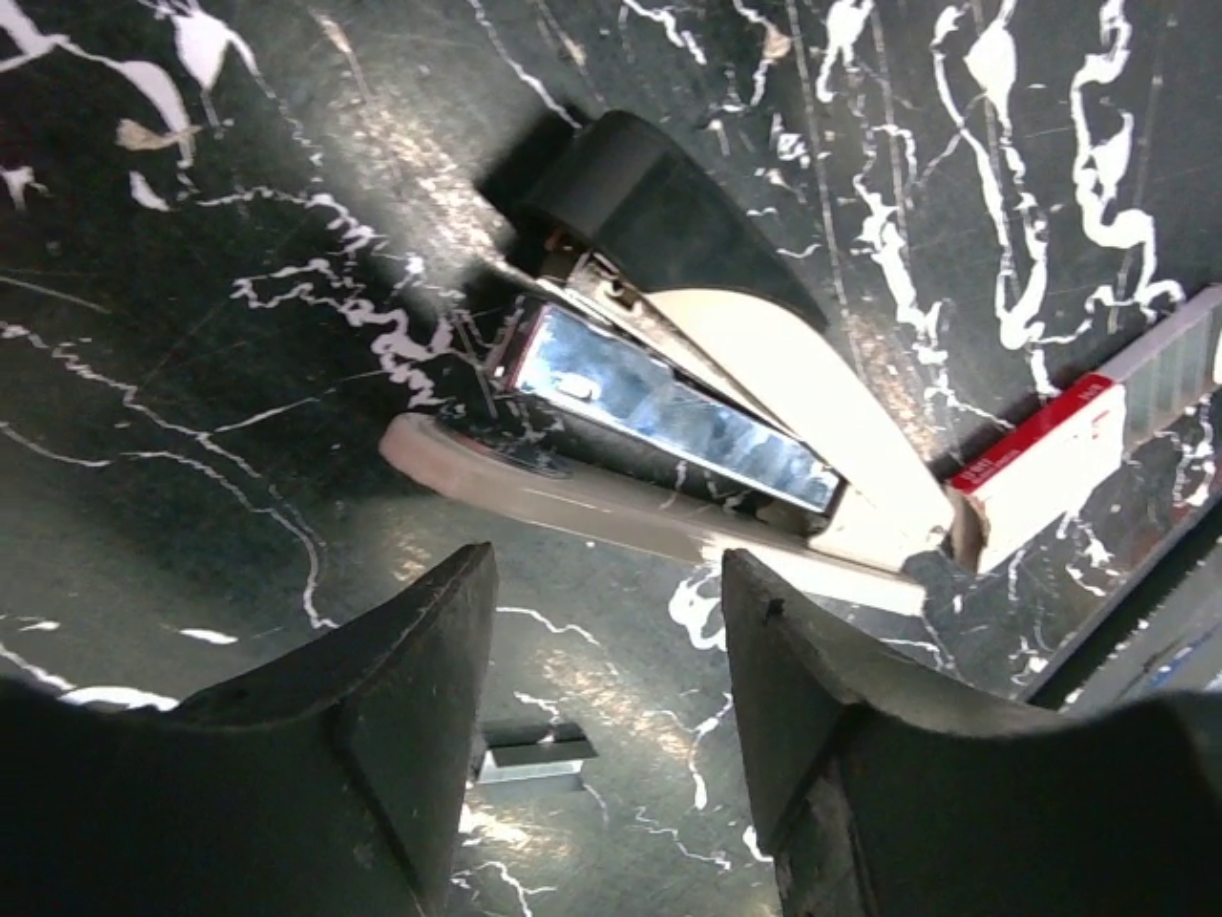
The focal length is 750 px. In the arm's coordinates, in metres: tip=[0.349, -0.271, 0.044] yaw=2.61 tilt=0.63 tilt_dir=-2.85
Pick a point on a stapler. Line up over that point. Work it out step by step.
Stapler: pixel (663, 329)
Going straight down, the gripper lands at: (546, 498)
Offset right in the image: about 0.015 m
Offset up in the image: about 0.044 m
Image right, in the arm's axes = (cos(yaw), sin(yaw)) = (cos(2.61), sin(2.61)) = (-0.862, 0.507)
Image up, in the arm's axes = (-sin(yaw), cos(yaw)) = (-0.507, -0.862)
Move = offset right * image right + offset up * image up = 0.015 * (-0.862, 0.507) + 0.044 * (-0.507, -0.862) = (-0.035, -0.030) m
Goal = tip + move = (0.349, -0.271) + (-0.035, -0.030) = (0.314, -0.301) m
Length of the move = sqrt((-0.035)^2 + (-0.030)^2) = 0.046 m
Lined up before moving (within 0.02 m)? 0.046 >= 0.02, so no
